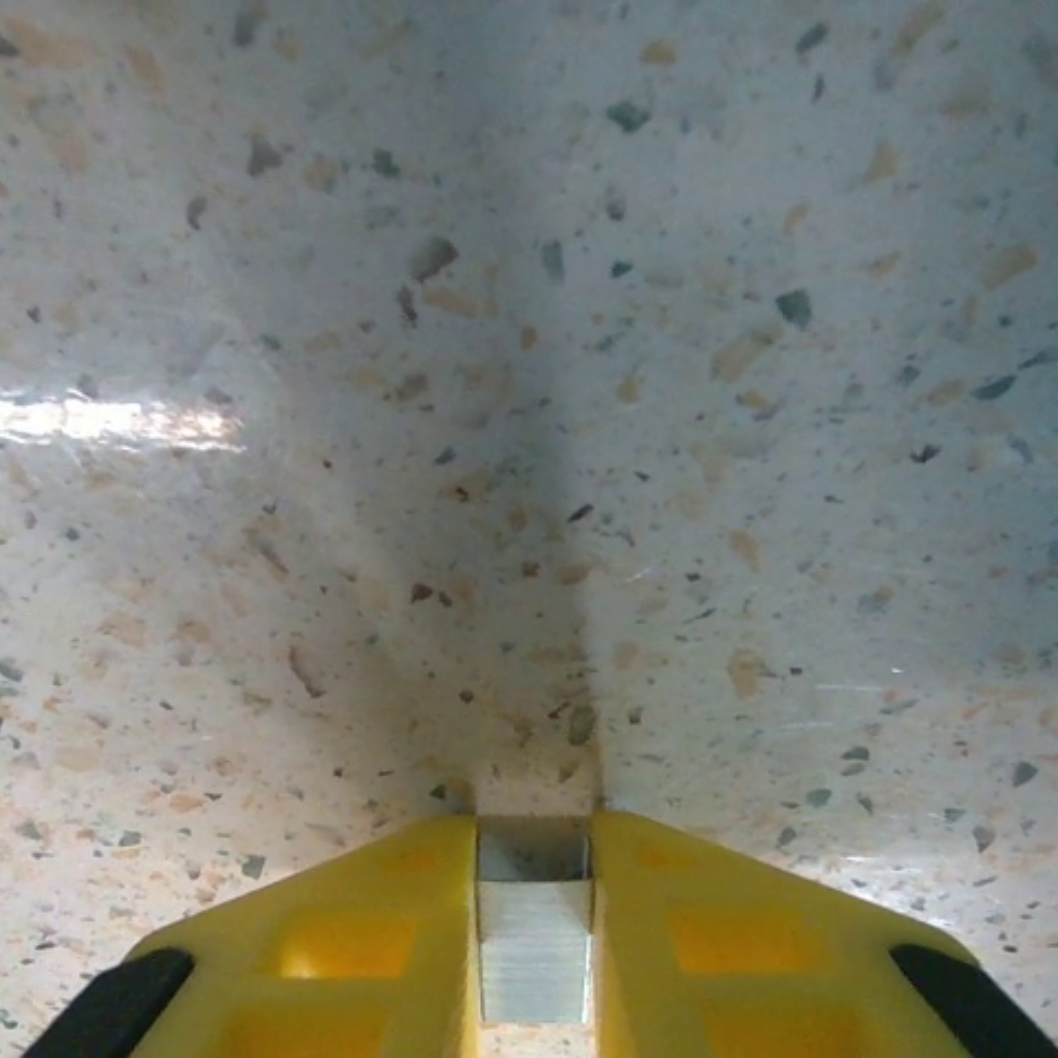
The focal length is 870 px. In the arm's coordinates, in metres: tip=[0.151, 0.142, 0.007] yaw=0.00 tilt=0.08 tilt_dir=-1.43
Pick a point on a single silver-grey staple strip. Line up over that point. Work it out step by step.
Single silver-grey staple strip: at (536, 953)
Where the gripper would land: (536, 858)
Error right in the picture ≈ 0.000 m
Error up in the picture ≈ -0.009 m
Picture right, in the arm's axes = (cos(yaw), sin(yaw)) = (cos(0.00), sin(0.00)) = (1.000, 0.000)
Picture up, in the arm's axes = (-sin(yaw), cos(yaw)) = (0.000, 1.000)
Move = error right * picture right + error up * picture up = 0.000 * (1.000, 0.000) + (-0.009) * (0.000, 1.000) = (0.000, -0.009) m
Target = tip + move = (0.151, 0.142) + (0.000, -0.009) = (0.151, 0.133) m
Length of the move = sqrt(0.000^2 + (-0.009)^2) = 0.009 m
Lined up to begin with (within 0.02 m)? 0.009 < 0.02, so yes
